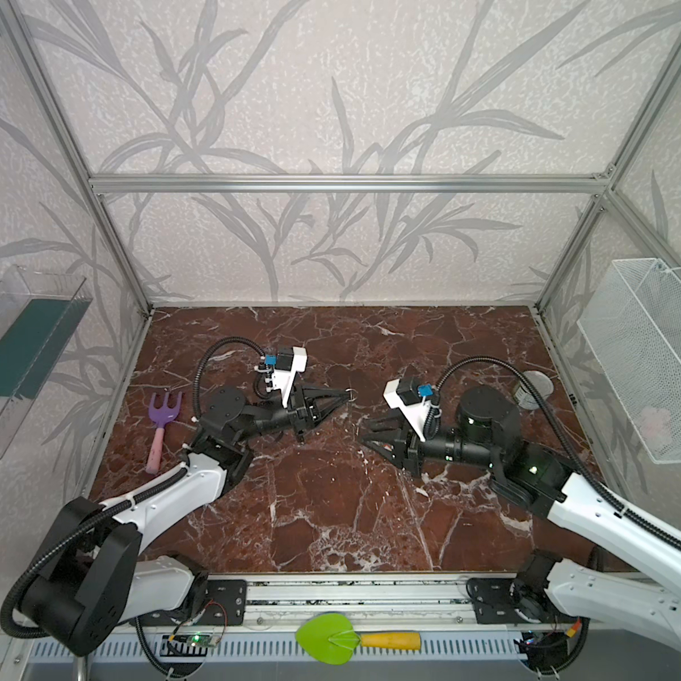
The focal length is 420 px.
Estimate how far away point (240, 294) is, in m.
1.258
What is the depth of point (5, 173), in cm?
74.1
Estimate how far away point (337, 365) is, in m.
1.105
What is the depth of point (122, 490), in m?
0.892
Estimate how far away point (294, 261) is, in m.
1.167
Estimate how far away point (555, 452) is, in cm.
54.4
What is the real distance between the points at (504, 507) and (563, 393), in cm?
36.8
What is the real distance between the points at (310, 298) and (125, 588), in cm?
92.1
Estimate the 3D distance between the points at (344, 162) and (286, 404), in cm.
60.0
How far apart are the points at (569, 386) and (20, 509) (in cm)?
126.4
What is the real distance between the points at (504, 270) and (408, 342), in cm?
35.6
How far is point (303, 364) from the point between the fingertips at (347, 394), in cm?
10.3
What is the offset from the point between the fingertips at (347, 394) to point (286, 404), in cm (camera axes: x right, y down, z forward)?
-9.8, 1.0, -4.0
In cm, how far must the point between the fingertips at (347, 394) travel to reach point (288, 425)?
10.9
